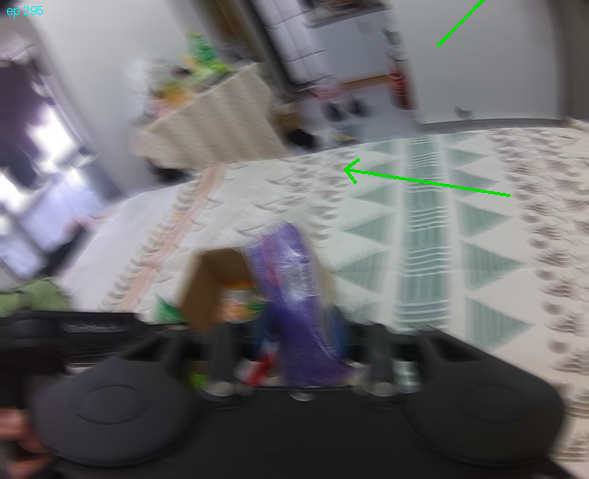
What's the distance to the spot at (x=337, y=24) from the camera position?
6.3 feet.

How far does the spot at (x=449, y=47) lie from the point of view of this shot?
3.2 feet.

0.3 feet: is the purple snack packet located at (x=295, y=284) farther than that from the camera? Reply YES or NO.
YES.

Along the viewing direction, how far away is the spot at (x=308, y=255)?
0.5 feet.

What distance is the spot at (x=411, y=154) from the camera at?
1.6 feet.

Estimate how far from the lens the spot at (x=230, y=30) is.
8.1 feet.

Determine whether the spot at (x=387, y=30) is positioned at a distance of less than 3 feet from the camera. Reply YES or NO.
NO.

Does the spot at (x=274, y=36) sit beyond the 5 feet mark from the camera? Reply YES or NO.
YES.

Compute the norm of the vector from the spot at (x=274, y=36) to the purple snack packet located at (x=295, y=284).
11.4 feet.

